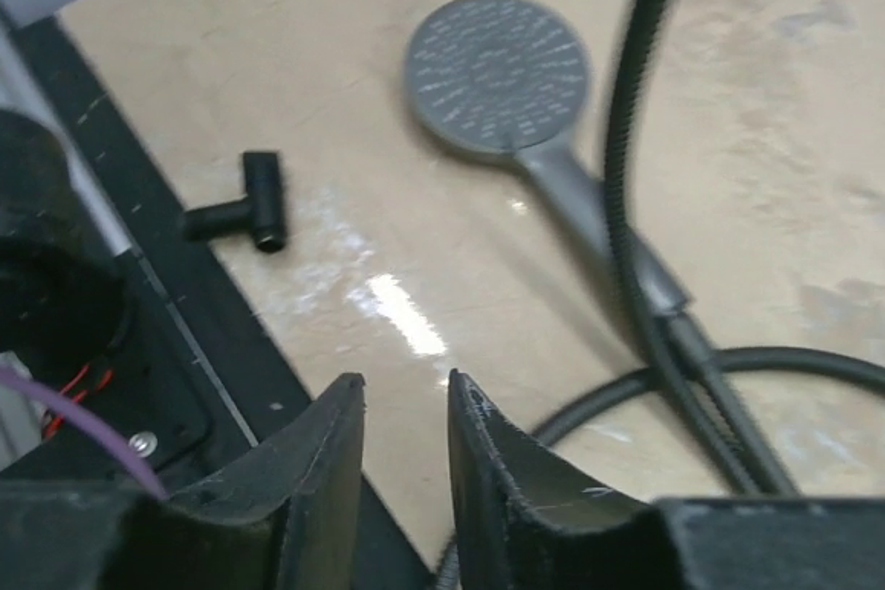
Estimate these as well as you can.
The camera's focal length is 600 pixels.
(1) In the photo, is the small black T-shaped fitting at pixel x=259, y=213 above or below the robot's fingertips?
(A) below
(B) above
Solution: B
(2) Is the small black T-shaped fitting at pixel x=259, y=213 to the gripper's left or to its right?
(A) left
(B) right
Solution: A
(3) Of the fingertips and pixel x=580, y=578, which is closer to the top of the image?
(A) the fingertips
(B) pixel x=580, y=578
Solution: A
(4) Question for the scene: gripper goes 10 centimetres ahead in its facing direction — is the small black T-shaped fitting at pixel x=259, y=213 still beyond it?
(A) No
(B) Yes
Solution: B
